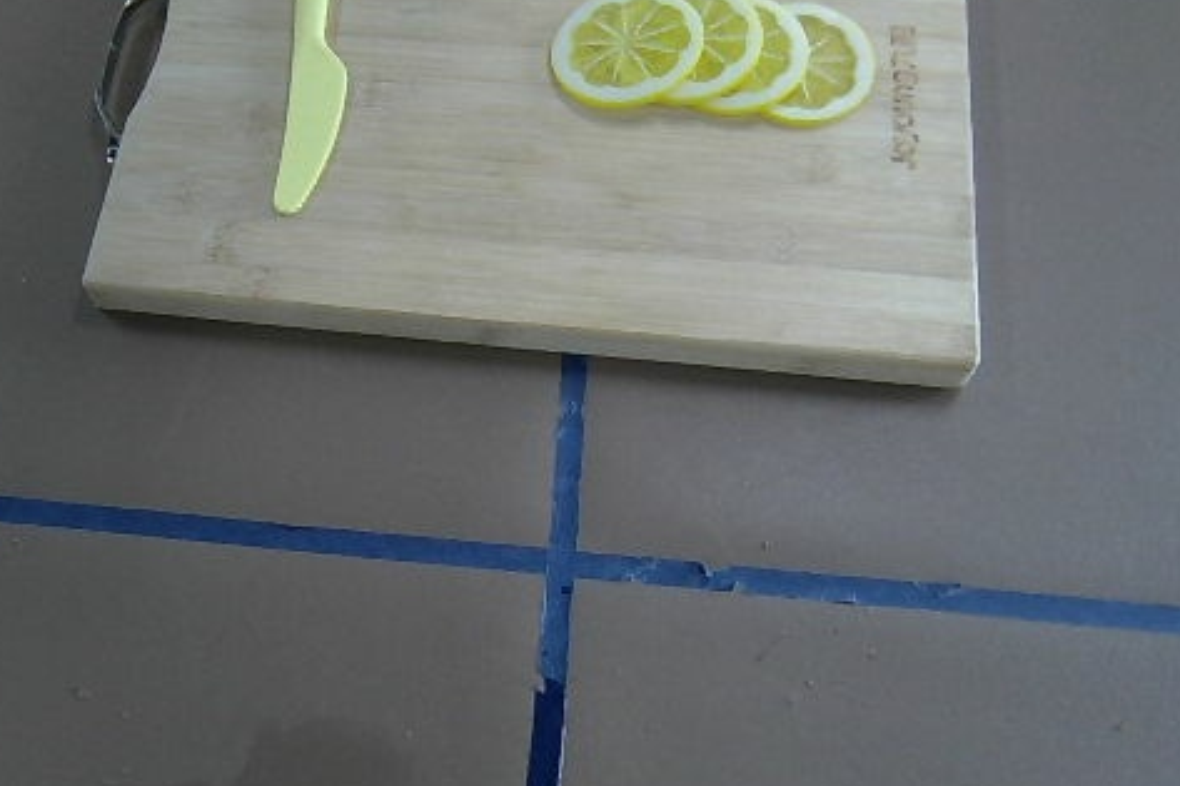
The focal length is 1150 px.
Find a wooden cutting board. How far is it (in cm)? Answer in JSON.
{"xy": [487, 210], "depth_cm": 44.0}
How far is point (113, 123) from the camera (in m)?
0.477
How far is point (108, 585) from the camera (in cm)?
40.9
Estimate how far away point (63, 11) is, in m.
0.504
